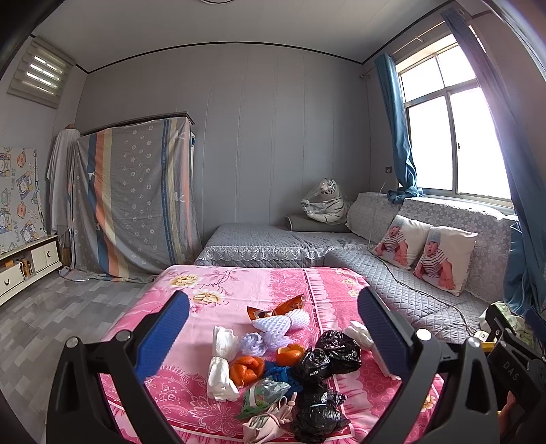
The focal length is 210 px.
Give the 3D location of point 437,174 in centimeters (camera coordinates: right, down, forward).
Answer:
(164.3, -57.8, 155.8)

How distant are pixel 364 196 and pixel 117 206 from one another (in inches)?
107.75

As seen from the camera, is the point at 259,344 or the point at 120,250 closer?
the point at 259,344

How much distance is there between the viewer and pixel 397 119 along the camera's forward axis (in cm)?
167.2

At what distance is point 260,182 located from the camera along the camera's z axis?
7.944 feet

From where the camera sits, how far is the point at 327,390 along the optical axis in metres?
0.257

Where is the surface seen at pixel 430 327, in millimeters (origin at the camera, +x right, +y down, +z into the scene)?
(600, 361, 571)

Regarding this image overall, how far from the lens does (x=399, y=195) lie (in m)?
1.688

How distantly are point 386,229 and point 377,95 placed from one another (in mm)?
1901

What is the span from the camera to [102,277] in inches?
66.00

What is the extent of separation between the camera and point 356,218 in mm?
2224

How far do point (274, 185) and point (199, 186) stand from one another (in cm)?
88.2

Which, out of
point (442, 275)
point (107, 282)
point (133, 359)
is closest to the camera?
point (133, 359)

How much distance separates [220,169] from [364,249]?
1.769 metres

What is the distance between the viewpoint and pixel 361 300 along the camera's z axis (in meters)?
0.106

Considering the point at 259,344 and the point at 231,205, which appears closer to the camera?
the point at 259,344

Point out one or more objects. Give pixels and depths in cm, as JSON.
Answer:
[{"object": "pink flowered table cloth", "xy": [238, 283], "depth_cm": 67.5}]

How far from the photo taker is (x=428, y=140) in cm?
161.3
